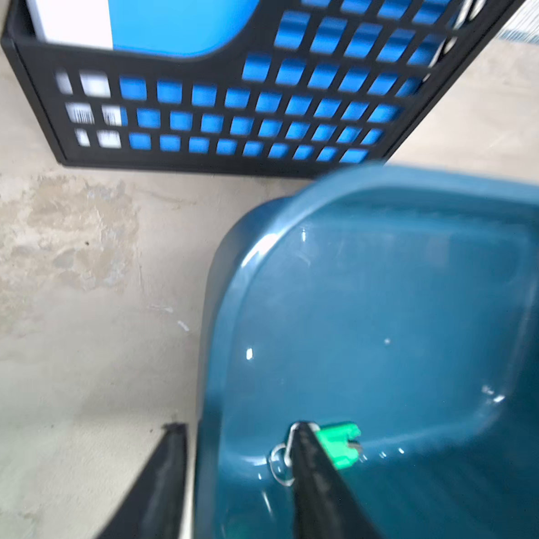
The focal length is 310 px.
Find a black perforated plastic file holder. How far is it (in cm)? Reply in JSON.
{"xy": [311, 97], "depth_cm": 19.2}
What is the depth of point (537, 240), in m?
0.17
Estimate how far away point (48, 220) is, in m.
0.21
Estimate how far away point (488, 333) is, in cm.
18.2
